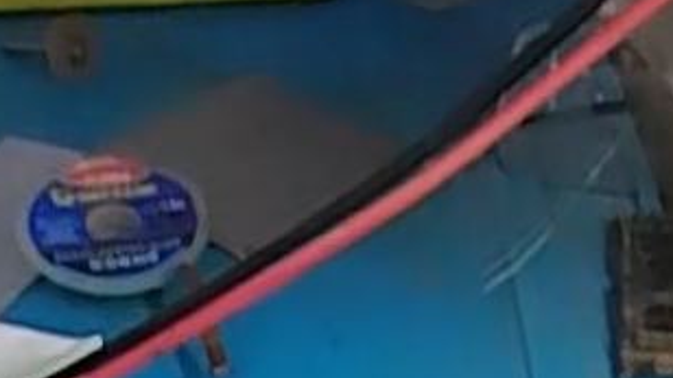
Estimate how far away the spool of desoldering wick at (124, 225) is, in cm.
37.8
